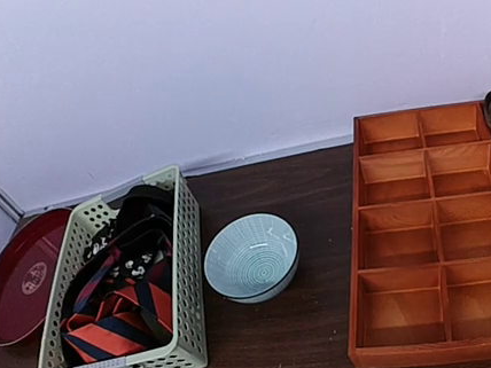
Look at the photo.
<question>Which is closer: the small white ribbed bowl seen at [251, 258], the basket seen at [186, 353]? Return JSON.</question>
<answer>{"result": "basket"}</answer>
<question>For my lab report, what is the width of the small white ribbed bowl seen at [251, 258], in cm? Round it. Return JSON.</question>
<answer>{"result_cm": 11}</answer>
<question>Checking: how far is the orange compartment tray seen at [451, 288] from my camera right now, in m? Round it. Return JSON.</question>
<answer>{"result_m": 0.39}</answer>
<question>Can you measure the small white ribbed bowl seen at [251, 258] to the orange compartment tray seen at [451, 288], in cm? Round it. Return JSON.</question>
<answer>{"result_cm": 23}</answer>
